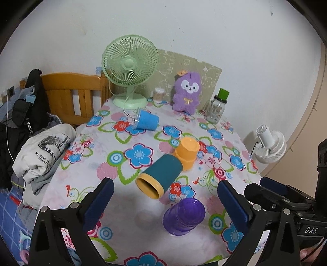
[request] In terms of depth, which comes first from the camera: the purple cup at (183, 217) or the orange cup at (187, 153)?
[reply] Going with the purple cup.
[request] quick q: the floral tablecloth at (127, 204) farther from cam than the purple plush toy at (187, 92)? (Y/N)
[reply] N
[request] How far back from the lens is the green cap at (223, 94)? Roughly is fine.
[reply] 53 cm or so.
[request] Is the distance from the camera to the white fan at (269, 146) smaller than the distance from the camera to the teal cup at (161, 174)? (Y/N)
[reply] N
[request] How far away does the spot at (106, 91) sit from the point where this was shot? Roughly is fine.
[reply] Looks like 60 cm.
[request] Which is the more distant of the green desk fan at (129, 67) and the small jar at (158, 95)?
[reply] The small jar is the farther one.
